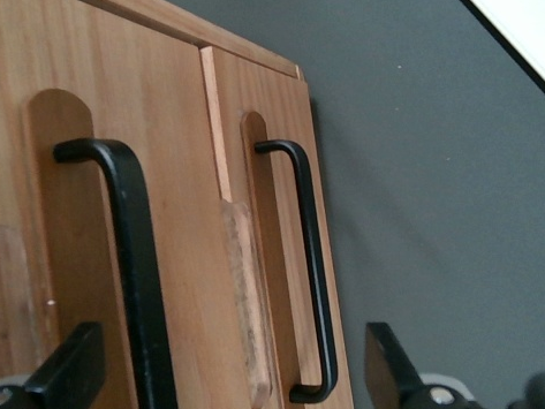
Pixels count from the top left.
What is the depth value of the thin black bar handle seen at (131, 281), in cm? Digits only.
14.9

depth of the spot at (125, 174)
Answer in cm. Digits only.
15.0

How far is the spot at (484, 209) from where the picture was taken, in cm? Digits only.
35.3

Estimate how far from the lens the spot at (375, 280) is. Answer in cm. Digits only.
39.8

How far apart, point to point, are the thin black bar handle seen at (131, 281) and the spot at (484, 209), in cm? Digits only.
29.7

